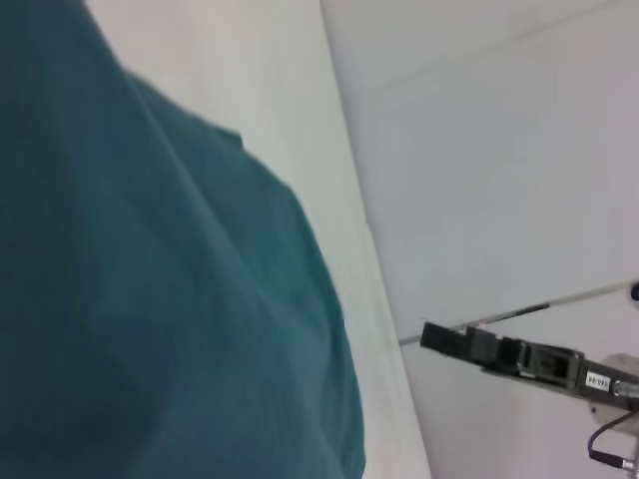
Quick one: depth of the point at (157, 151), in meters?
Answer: 0.215 meters
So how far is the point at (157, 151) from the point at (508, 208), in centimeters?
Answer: 66.0 centimeters
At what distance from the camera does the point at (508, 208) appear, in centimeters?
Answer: 79.8 centimeters
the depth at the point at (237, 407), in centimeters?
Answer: 20.3 centimeters
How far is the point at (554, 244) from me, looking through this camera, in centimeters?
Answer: 76.6 centimeters
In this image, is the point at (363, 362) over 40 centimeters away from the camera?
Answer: yes
